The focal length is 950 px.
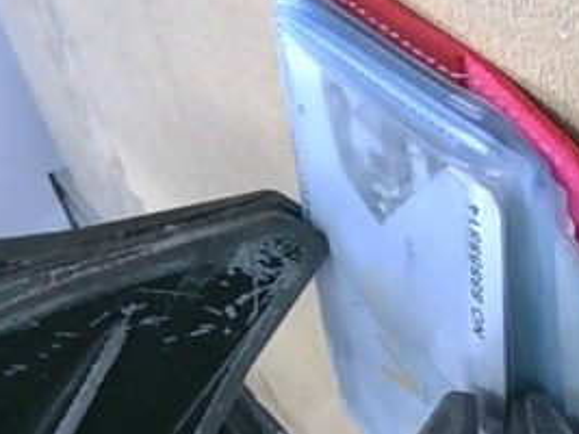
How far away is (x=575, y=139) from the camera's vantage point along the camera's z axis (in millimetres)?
112

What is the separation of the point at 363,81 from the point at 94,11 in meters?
0.231

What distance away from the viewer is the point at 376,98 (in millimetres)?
137

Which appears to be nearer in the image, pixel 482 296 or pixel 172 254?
pixel 482 296

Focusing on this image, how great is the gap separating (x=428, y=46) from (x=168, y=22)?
148 millimetres

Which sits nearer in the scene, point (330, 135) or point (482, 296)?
point (482, 296)

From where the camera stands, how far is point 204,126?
28.1cm

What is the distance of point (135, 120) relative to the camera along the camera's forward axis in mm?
376

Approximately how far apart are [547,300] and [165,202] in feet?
0.937

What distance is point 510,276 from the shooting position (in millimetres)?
121

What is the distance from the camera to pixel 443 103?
12.6 cm

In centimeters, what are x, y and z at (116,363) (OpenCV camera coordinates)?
(-2.9, 2.6, 17.1)

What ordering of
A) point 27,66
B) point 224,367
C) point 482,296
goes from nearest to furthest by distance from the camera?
point 482,296, point 224,367, point 27,66

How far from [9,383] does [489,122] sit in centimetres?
9.4

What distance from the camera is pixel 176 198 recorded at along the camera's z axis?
0.365m

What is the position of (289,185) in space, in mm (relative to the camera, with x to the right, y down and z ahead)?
(1, -7, 230)

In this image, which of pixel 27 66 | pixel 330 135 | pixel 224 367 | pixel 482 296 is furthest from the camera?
pixel 27 66

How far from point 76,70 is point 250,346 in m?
0.294

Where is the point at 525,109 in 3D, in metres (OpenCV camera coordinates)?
(0.029, -0.013, 0.115)

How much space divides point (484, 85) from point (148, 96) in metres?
0.225

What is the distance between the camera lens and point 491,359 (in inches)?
5.15

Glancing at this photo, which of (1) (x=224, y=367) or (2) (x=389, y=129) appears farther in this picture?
(1) (x=224, y=367)

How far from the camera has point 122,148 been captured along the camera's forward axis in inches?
17.03
